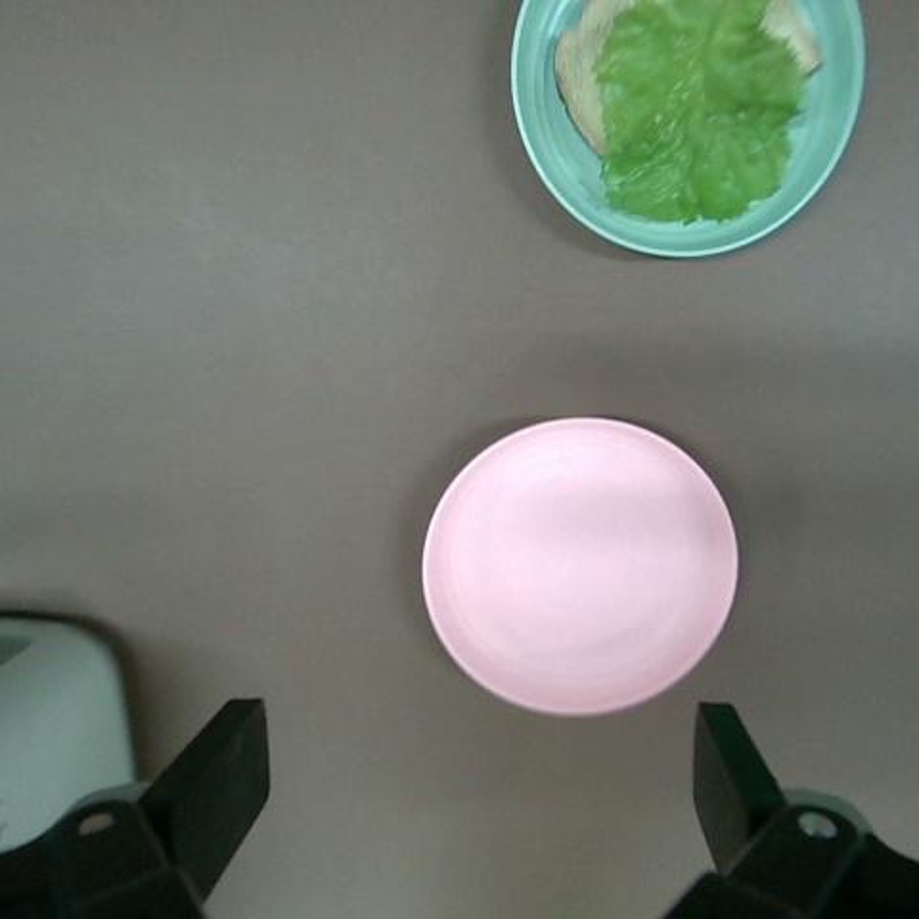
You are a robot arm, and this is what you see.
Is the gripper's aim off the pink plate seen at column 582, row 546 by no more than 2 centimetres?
No

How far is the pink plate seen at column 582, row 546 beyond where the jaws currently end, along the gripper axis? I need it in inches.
12.7 inches.

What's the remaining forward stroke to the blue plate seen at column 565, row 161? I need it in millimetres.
The blue plate seen at column 565, row 161: 294 millimetres.

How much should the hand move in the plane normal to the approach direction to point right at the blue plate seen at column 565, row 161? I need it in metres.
The gripper should go 0.033 metres to the right and 0.218 metres up.

